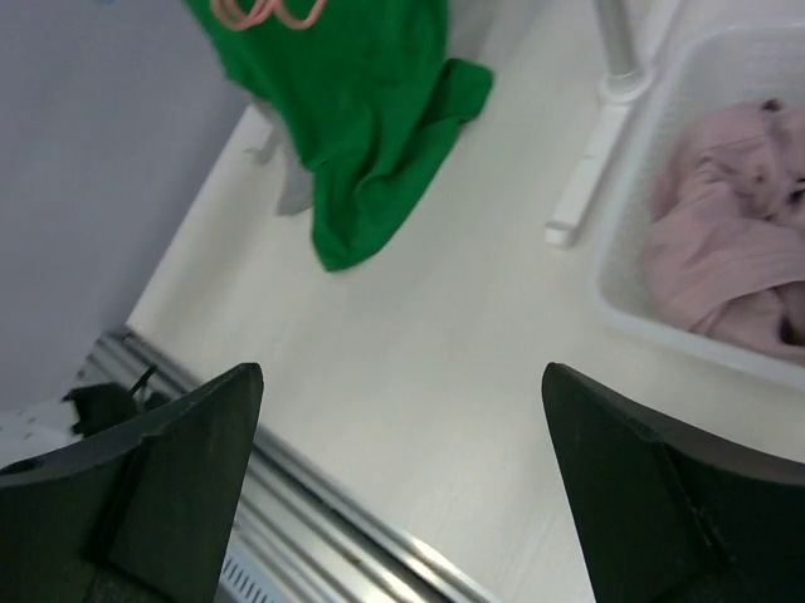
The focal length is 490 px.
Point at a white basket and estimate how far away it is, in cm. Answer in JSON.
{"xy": [747, 62], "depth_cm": 38.4}
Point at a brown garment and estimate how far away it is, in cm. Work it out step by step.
Position in the image: (725, 250)
Edge pixels: (724, 109), (724, 341)
Size in pixels = 341 - 109 = 232 px
Physical size ≈ 15.4 cm
Depth = focal length × physical size / size in pixels = 490 × 15.4 / 232 = 32.5 cm
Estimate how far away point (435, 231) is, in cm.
56.9
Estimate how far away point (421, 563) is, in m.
0.45
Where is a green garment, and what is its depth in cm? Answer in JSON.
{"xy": [365, 88], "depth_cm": 59.3}
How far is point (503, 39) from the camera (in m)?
0.62
